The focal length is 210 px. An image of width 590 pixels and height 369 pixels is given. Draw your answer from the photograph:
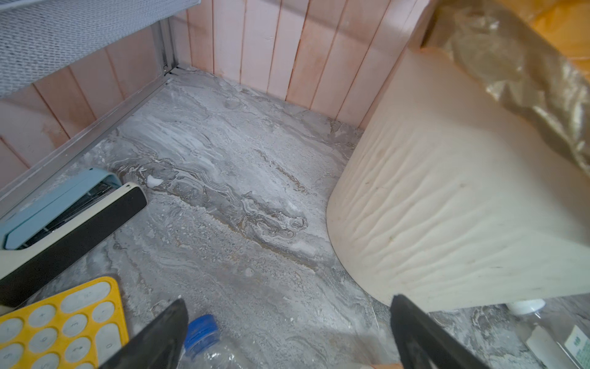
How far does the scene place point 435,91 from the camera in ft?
0.456

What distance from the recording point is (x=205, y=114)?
39.4cm

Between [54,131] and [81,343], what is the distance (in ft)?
1.037

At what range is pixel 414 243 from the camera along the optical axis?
0.183m

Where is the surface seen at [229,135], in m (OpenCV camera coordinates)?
(-0.109, -0.095, 0.380)

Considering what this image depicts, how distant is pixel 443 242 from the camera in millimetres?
163

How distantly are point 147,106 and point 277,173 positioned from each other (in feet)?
0.850

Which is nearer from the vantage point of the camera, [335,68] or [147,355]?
[147,355]

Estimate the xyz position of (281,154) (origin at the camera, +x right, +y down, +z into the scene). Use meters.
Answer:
(-0.013, -0.062, 0.384)

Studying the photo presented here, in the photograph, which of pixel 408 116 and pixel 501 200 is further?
pixel 408 116

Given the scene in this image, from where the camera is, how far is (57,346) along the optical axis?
0.172 metres

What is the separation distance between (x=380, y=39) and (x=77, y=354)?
59.4cm

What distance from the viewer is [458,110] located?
126 mm

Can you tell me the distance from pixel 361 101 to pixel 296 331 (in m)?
0.468

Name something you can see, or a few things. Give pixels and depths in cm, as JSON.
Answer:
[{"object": "yellow calculator", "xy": [61, 323], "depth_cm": 18.1}, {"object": "blue-capped bottle", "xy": [201, 329], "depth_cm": 18.9}, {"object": "bin", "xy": [447, 207], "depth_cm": 14.9}]

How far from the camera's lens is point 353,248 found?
0.256 meters

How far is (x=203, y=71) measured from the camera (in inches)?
18.63

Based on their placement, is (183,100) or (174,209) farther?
(183,100)
